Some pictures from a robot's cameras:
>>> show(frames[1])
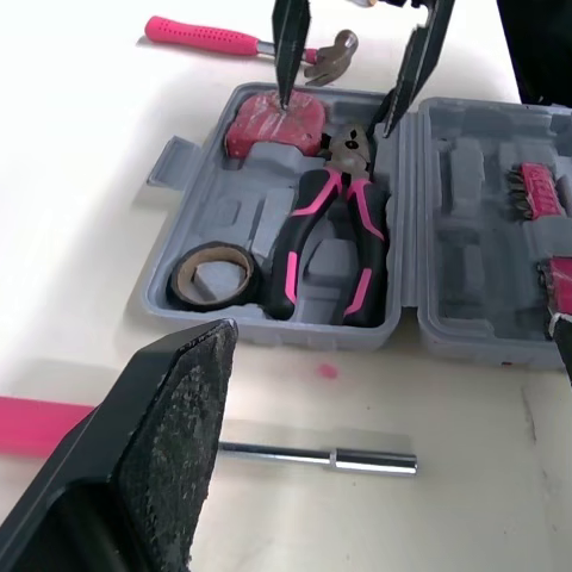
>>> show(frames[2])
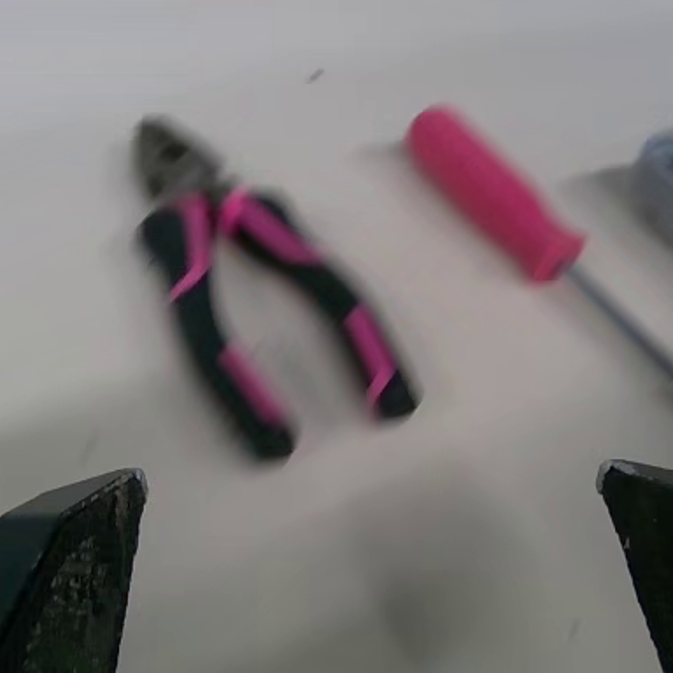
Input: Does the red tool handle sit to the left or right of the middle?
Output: Right.
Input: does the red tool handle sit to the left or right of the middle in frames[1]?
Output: Left.
